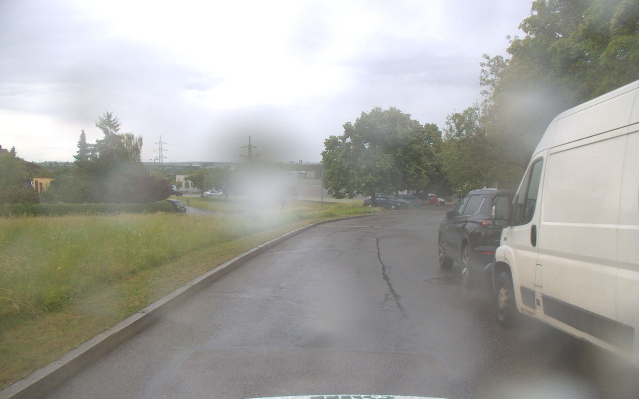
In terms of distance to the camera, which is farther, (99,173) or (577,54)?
(99,173)

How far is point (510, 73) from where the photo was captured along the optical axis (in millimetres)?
11664

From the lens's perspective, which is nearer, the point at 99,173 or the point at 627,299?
the point at 627,299

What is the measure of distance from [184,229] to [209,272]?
6635 mm

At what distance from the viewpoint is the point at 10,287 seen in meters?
6.35

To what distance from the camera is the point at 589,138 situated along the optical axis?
485cm

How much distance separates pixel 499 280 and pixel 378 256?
7.26 metres

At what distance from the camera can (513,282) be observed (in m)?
6.50

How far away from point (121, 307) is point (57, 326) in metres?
1.07

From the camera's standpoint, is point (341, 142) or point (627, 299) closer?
point (627, 299)

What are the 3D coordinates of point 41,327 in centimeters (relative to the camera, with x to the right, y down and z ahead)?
(-304, 135, 577)

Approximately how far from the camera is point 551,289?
537 centimetres

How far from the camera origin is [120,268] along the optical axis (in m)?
8.86

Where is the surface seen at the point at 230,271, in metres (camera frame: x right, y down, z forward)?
(-1.93, 1.47, 10.96)

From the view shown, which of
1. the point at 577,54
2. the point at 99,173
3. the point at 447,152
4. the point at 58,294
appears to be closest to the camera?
the point at 58,294

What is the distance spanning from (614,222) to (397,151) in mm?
44971

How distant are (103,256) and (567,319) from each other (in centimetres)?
723

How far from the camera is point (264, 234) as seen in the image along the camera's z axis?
62.3 feet

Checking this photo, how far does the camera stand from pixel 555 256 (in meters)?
5.38

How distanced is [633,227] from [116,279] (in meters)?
7.19

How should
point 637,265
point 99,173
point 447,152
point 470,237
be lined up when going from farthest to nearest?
point 99,173 → point 447,152 → point 470,237 → point 637,265

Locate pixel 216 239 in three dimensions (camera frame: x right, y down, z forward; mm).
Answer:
(-3040, 1165, 15132)

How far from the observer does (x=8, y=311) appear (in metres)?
5.79
